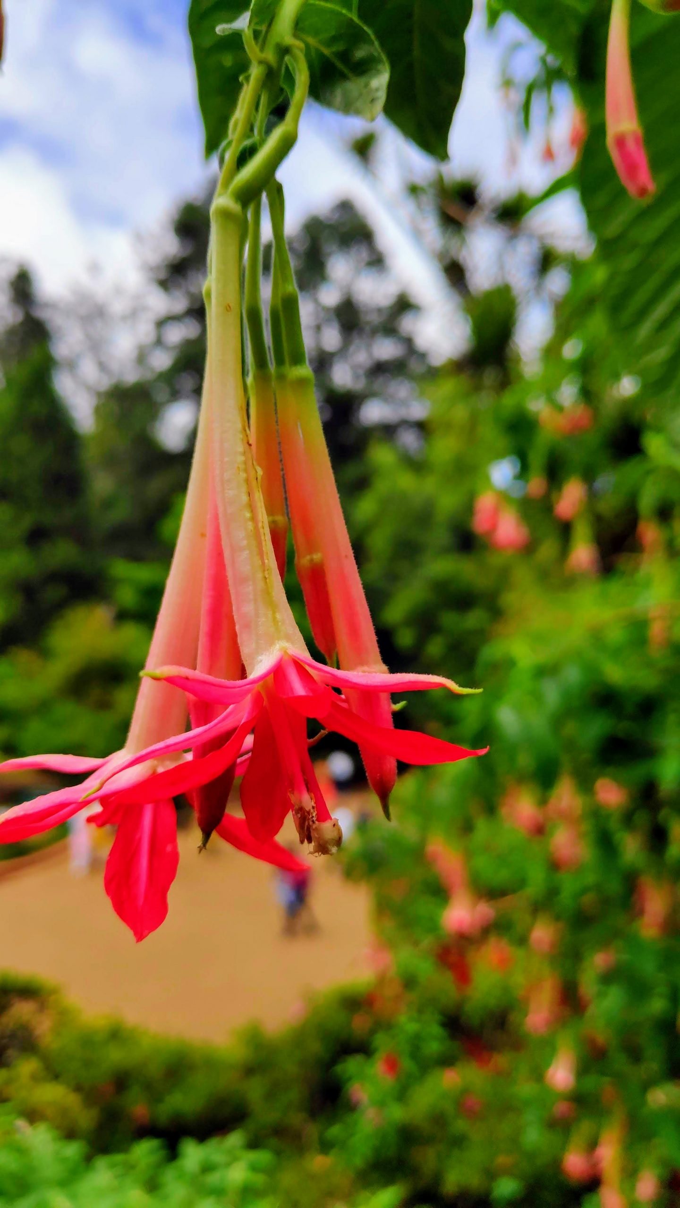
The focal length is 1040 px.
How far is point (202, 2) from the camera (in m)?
0.136
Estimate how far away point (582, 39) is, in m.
0.165
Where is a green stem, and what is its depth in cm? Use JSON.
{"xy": [285, 281], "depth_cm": 14.2}
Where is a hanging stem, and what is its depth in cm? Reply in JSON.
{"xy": [255, 294], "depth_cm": 13.8}
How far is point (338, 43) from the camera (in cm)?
13.7
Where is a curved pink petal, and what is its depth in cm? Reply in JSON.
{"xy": [380, 679], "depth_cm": 11.8}
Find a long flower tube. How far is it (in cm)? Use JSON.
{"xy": [270, 630], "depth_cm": 12.6}
